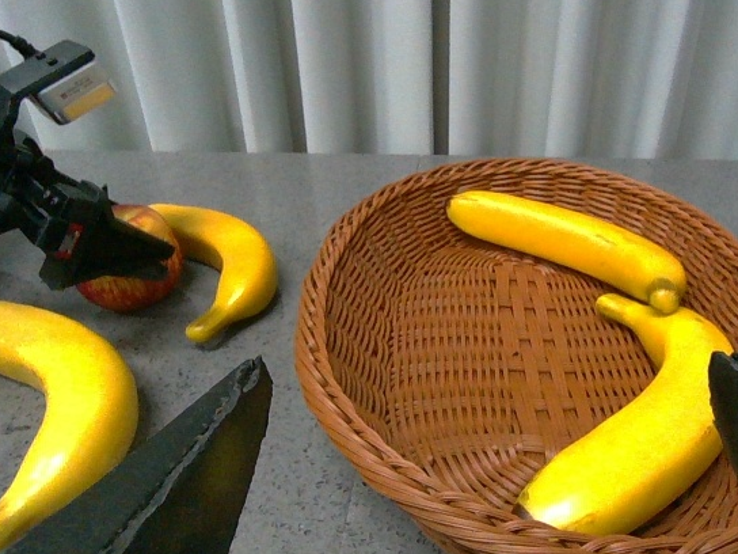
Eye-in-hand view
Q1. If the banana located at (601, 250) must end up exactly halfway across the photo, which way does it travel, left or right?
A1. left

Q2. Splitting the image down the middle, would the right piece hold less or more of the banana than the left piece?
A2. more

